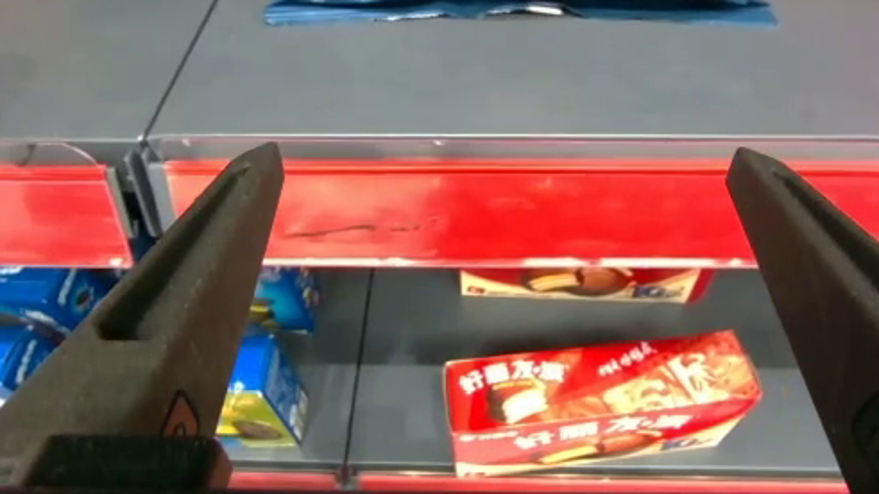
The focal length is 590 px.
How long do you think the red box seen at x=575, y=405 is in centimetres? Number only.
Answer:
24.7
If I'm looking through this camera, how far away is the red box seen at x=575, y=405 in centimetres? Number only.
Answer:
45.4
